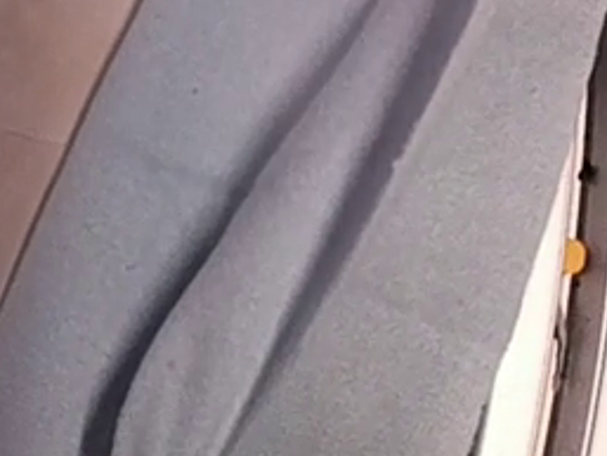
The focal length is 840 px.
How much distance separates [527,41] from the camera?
0.411 feet

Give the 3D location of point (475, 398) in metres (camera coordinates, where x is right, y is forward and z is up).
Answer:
(0.025, 0.119, -0.025)

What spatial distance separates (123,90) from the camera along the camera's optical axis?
116mm

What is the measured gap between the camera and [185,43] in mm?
118

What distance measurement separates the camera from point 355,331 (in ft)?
0.383

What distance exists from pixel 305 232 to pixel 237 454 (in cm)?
3.2

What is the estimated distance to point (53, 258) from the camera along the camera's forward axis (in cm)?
11.2

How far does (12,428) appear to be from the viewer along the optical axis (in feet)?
0.353

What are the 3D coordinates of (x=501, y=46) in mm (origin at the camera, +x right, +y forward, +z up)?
(31, 124, 27)

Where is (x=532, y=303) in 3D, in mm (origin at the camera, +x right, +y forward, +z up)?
(34, 123, -12)

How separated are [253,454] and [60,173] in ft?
0.157

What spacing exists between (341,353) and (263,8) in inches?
1.99

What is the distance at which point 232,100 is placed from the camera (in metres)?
0.117

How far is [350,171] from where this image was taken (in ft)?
0.385

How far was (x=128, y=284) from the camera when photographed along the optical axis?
11.2 cm
